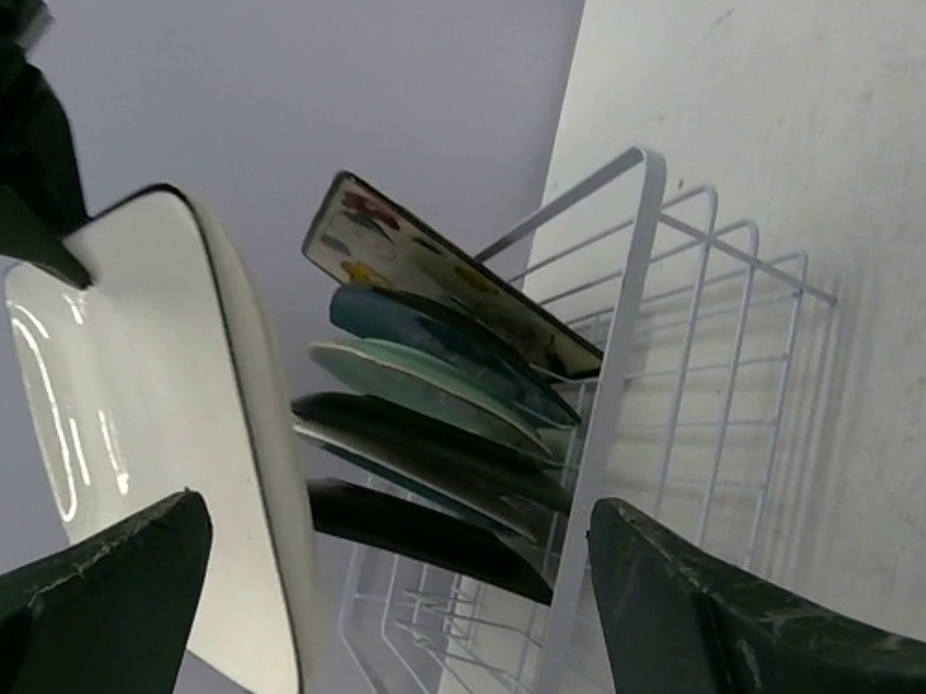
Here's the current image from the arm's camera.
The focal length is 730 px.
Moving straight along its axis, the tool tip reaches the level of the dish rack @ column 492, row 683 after 12.2 cm.
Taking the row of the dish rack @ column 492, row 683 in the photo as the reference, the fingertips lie above it.
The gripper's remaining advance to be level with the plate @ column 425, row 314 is 25.8 cm.
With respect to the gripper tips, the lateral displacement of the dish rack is 5.8 cm to the right.
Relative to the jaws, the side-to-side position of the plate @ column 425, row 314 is 0.6 cm to the right.
